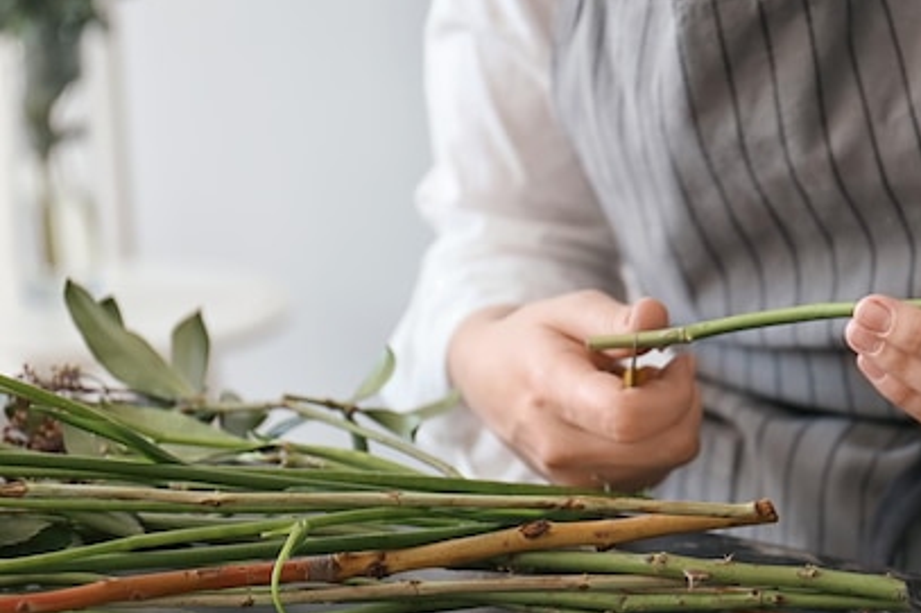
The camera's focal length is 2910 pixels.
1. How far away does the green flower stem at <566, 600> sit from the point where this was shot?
about 110.8 cm
